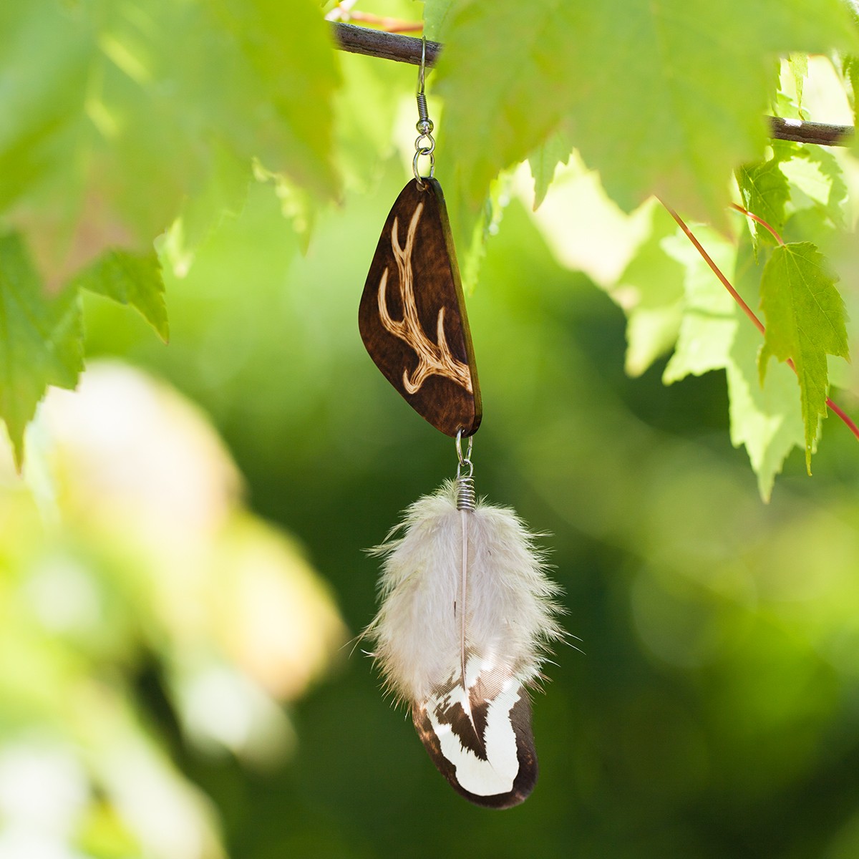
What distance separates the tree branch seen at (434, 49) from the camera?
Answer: Approximately 20.3 cm.
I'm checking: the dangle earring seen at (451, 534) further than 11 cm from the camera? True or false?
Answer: True.
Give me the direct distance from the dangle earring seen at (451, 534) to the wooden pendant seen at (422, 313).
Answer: Close to 3.7 cm.
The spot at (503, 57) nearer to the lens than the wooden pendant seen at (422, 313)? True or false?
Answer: True.
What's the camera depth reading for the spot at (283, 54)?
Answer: Close to 15.6 cm.
